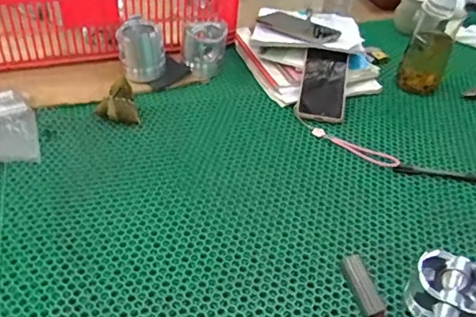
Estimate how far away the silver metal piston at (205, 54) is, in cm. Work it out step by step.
Edges: (206, 21), (206, 81)
True size ≈ 11.6 cm
Size in pixels = 81 − 21 = 60 px
Focal length ≈ 460 px
Distance = focal length × true size / size in pixels = 460 × 11.6 / 60 = 88.9 cm
